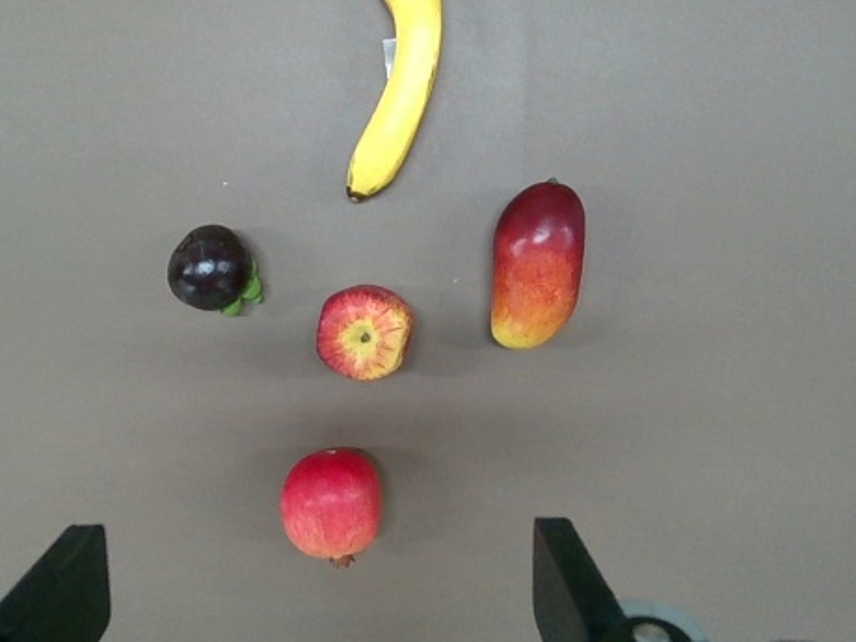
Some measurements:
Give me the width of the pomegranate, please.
~73 millimeters
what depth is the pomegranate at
~510 millimeters
